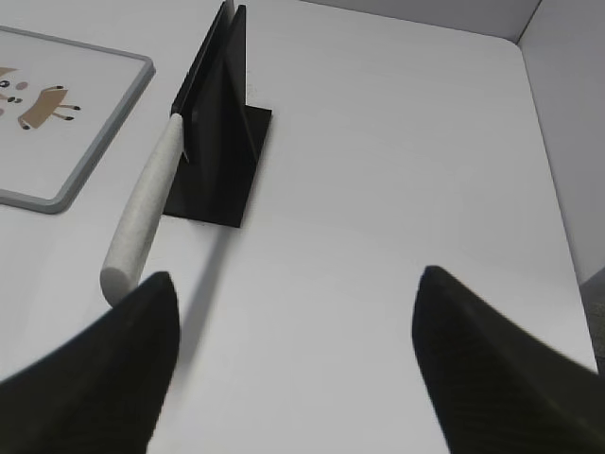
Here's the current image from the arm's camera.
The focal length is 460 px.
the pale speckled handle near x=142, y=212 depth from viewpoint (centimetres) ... 27
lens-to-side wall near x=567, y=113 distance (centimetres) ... 50
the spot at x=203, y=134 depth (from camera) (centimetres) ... 35
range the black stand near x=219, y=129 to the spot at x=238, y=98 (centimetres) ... 3
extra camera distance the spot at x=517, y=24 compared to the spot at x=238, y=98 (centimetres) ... 24
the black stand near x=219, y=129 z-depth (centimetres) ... 40
